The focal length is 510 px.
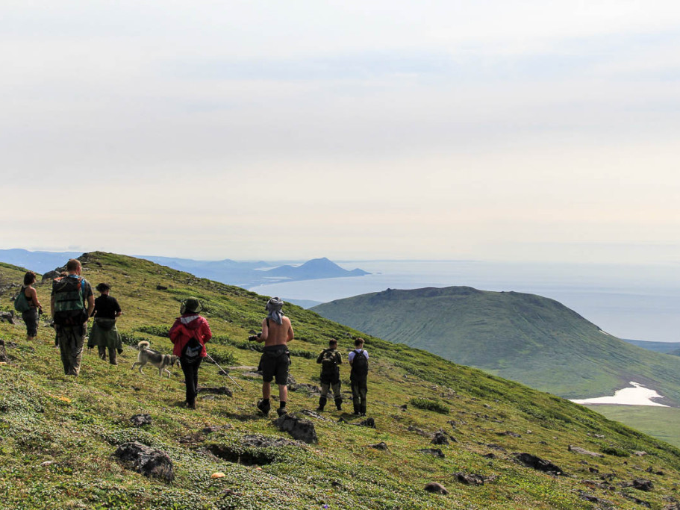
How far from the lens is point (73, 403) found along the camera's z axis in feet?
44.7

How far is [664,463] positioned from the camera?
39275 mm

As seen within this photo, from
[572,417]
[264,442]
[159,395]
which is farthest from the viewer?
[572,417]

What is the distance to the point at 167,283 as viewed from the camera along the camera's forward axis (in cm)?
6825

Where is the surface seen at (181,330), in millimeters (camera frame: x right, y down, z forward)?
(-5074, 2427, 16362)

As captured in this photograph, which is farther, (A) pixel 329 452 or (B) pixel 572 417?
(B) pixel 572 417

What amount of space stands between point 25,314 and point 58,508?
1624cm

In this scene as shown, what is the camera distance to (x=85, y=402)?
46.1ft

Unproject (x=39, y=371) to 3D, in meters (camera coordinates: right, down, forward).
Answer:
(-9.69, 3.76, 16.53)

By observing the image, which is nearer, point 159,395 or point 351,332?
point 159,395

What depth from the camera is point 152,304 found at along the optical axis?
164ft

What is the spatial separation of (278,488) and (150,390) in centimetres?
895

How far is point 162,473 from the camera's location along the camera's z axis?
10.5 m

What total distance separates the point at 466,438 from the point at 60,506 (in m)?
22.3

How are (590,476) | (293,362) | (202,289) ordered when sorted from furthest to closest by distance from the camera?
(202,289) → (293,362) → (590,476)

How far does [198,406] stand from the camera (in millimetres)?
17575

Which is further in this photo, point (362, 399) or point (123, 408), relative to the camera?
point (362, 399)

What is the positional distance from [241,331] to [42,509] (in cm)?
3892

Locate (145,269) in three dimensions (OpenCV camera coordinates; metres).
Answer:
(-29.07, 2.27, 76.24)

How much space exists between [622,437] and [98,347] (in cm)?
5367

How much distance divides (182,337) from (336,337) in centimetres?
4808

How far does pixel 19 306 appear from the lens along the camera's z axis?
21155mm

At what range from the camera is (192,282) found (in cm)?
7787
